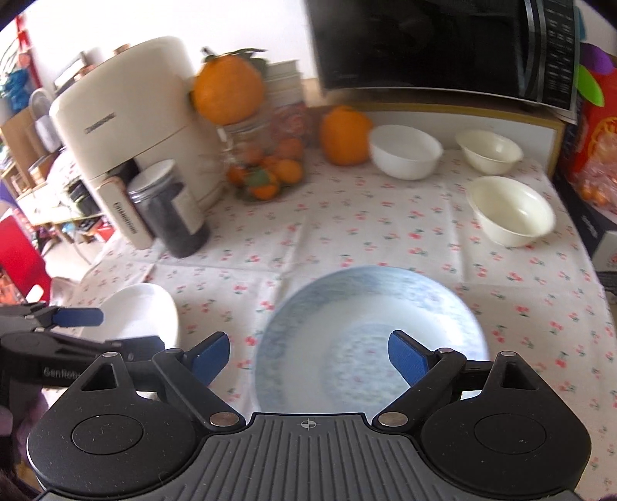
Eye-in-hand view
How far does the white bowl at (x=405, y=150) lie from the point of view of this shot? It's 410 mm away.
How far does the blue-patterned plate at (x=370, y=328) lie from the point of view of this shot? It's 238 mm away.
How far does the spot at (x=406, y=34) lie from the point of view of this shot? It's 300 mm away.
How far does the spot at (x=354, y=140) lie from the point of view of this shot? It's 400 mm away.
